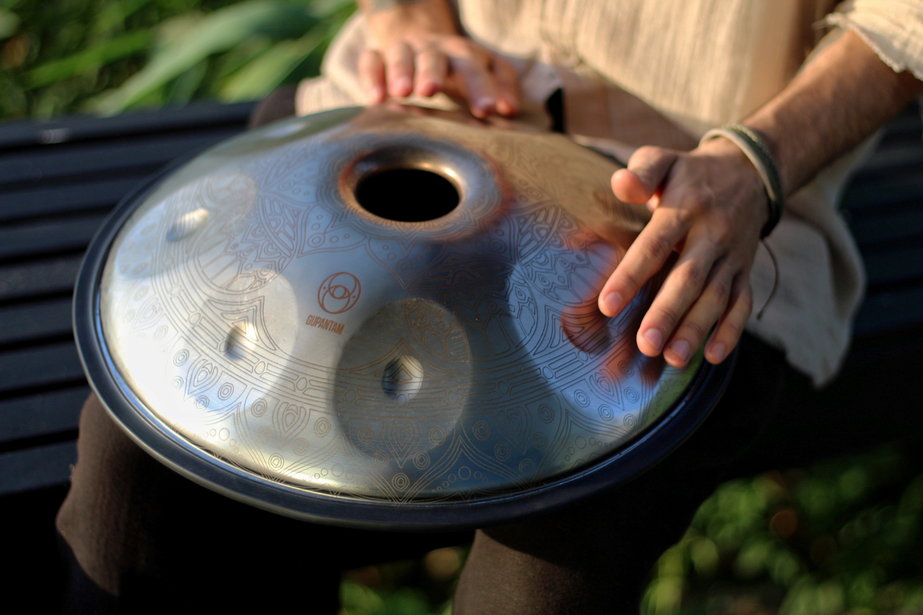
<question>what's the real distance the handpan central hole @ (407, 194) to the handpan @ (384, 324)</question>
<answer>around 189 mm</answer>
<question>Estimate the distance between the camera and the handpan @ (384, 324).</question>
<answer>around 750 mm</answer>
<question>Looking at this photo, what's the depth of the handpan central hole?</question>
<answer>around 895 mm</answer>
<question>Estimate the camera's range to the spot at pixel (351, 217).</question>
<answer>around 798 mm</answer>
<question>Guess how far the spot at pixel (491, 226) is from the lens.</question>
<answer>around 798 mm</answer>
